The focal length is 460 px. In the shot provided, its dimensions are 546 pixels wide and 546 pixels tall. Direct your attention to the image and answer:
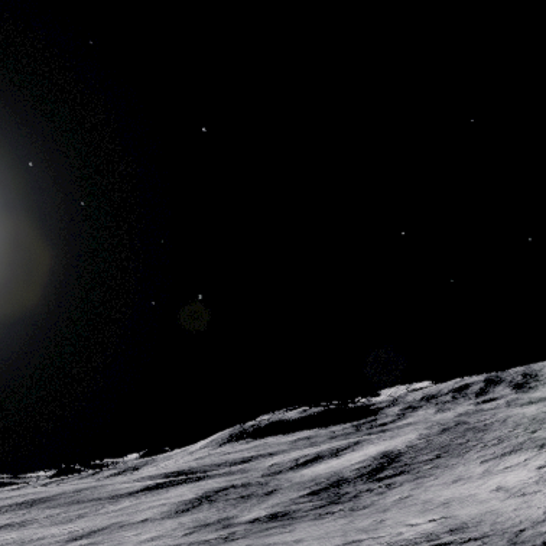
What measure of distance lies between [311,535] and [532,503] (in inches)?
466

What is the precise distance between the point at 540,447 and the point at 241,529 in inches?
1076

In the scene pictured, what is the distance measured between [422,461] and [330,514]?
57.6ft

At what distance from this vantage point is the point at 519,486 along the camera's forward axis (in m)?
27.2

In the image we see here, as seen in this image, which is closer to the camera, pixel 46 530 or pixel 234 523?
pixel 234 523

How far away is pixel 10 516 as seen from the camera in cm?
5598

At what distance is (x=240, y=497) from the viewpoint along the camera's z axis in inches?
1637

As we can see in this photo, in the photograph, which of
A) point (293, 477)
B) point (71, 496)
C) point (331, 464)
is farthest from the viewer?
point (71, 496)

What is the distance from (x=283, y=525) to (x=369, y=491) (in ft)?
35.0

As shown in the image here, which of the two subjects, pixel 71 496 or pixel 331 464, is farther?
pixel 71 496

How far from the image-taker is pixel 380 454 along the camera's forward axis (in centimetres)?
5107

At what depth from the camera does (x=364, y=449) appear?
59.7 m

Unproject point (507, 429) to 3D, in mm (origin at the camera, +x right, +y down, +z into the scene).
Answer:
(25880, 17802, 48609)

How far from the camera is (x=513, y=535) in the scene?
60.5 feet

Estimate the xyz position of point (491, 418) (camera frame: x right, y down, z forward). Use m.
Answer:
(30.70, 21.05, 62.11)

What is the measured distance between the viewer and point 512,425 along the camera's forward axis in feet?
167

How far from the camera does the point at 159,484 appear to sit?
65.2 m

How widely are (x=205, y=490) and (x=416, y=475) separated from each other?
80.7 feet

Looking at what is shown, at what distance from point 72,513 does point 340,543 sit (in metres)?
42.0

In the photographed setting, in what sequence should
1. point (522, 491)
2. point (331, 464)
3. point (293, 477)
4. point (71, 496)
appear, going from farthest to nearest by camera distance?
point (71, 496), point (331, 464), point (293, 477), point (522, 491)

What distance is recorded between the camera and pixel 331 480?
42447 millimetres

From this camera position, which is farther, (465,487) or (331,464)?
(331,464)

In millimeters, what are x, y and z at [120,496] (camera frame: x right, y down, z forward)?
(-21004, 31363, 59781)
